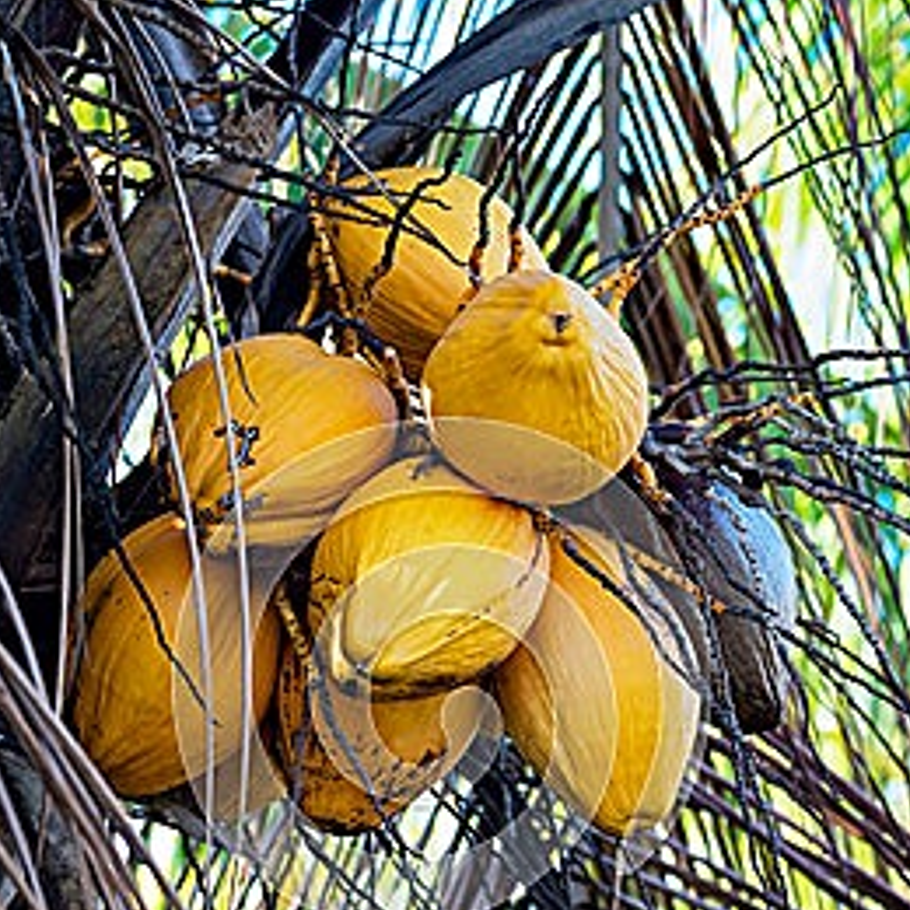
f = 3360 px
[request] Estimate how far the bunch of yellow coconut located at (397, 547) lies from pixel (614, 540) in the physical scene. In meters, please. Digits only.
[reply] 0.19
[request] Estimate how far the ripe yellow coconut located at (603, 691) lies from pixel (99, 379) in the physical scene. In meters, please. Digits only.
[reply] 0.42
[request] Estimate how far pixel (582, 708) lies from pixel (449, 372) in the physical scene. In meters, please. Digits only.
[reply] 0.26
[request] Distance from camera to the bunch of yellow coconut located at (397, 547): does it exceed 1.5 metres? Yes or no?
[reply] yes
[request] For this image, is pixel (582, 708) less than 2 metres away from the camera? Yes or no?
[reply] no
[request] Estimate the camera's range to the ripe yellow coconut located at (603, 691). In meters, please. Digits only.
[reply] 2.39
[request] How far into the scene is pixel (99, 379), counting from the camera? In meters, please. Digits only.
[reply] 2.36
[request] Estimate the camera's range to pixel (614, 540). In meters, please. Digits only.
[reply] 2.41
